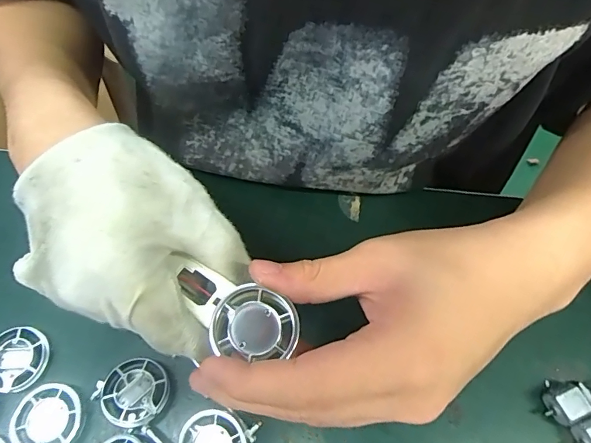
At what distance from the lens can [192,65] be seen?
0.231 meters

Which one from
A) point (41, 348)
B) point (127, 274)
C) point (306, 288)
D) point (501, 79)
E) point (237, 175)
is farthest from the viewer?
point (237, 175)

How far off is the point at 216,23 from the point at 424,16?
0.315 feet

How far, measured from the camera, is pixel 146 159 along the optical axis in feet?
0.654

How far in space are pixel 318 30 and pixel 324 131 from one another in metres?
0.068

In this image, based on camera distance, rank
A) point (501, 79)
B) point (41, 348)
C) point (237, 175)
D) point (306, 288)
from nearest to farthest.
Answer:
point (306, 288) < point (501, 79) < point (41, 348) < point (237, 175)

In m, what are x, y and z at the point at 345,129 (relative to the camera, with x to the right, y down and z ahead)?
(0.029, -0.055, 0.260)

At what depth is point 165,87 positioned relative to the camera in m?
0.246

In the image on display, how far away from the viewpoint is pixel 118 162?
0.624ft

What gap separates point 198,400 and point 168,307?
4.38 inches

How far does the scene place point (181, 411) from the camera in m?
0.260

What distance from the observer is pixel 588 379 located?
0.939ft

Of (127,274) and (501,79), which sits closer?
(127,274)

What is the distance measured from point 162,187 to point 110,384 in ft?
0.447

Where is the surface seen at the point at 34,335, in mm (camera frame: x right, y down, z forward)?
(-171, 75, 270)

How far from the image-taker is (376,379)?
0.522ft

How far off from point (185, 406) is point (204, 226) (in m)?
0.130

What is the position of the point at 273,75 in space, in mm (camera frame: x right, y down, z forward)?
(-13, -83, 244)

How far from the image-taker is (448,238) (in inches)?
7.80

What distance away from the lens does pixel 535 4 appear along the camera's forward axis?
0.630 feet

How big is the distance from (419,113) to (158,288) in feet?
0.547

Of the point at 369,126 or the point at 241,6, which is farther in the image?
the point at 369,126
